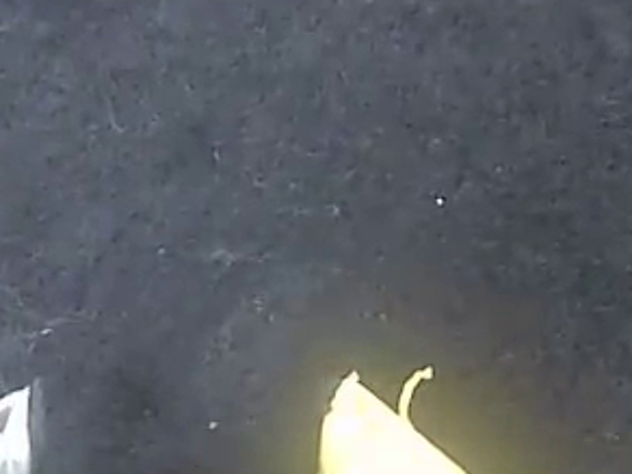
how far away is the spot at pixel (109, 436) from the spot at pixel (102, 392)
Answer in mm. 7
how far away is the spot at pixel (180, 176) from the spot at pixel (548, 167)
Answer in mm. 59
how far away is the spot at pixel (594, 418) from the spot at pixel (200, 102)
Answer in mm. 81
